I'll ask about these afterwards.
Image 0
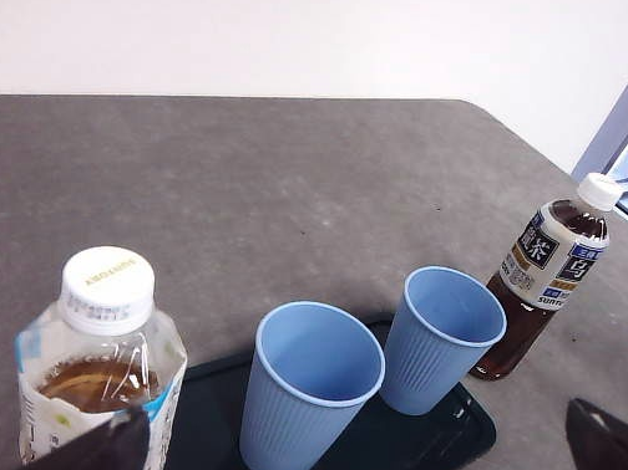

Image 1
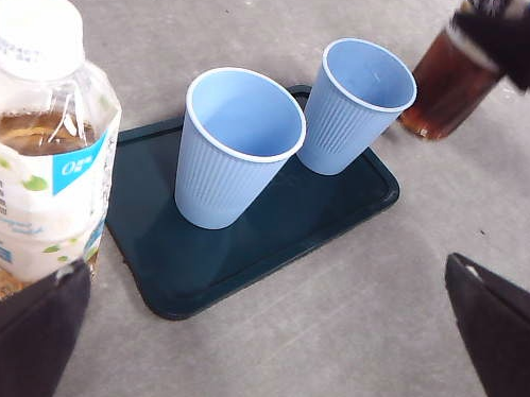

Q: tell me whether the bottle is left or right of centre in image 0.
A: Right
